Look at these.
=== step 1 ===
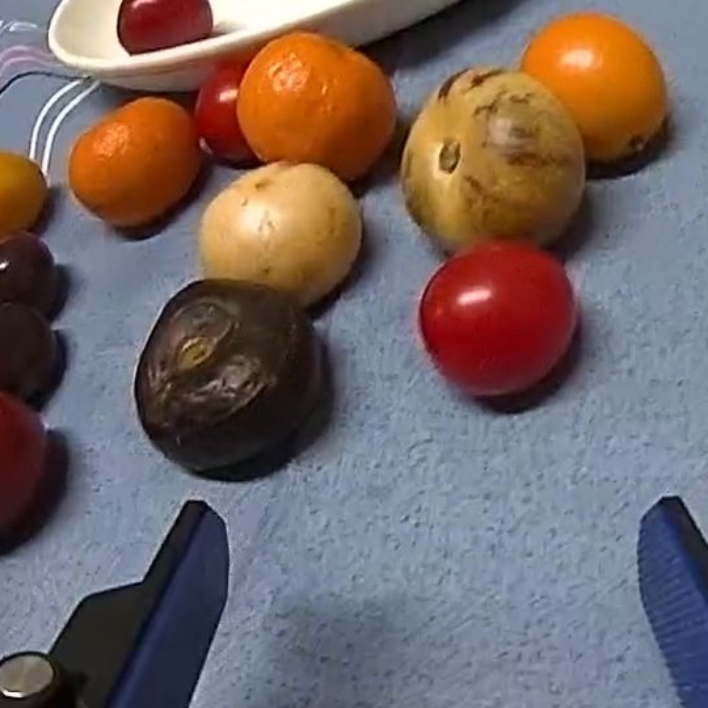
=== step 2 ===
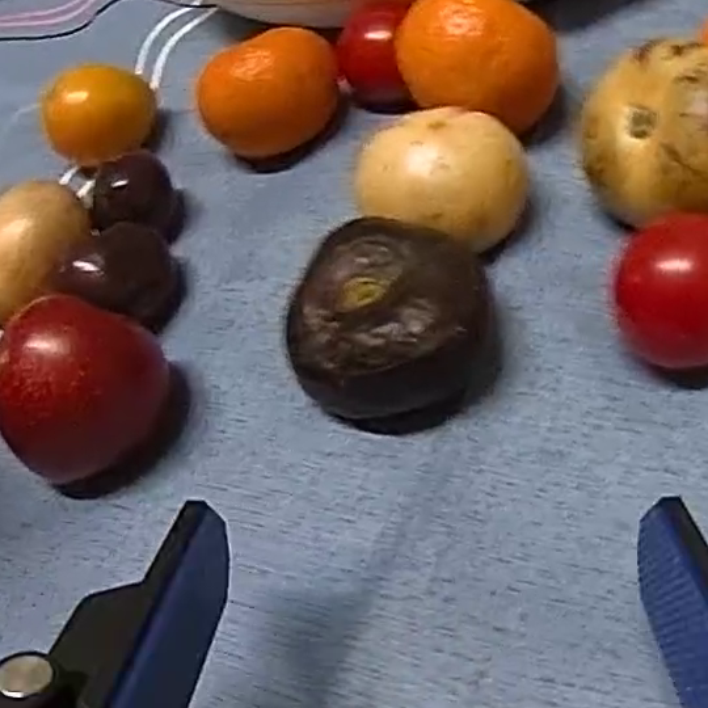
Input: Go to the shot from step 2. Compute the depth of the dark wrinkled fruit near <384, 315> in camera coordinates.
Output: Around 157 mm.
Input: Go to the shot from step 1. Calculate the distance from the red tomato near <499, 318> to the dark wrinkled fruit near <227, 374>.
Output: Around 57 mm, point to point.
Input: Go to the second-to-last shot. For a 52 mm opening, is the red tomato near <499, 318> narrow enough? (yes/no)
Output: Yes
